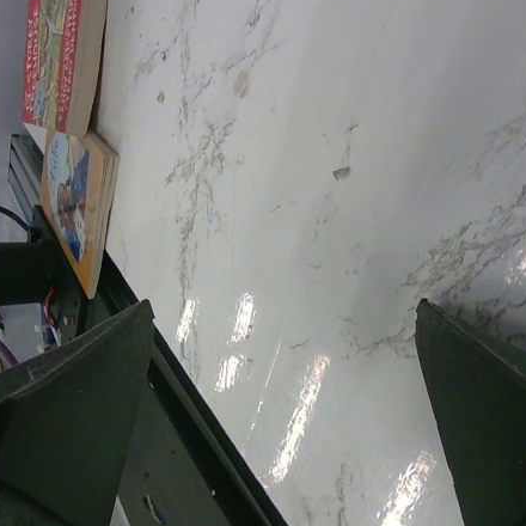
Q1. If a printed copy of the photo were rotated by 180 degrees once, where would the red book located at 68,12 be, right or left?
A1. right

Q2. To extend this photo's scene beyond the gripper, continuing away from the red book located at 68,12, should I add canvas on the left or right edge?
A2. right

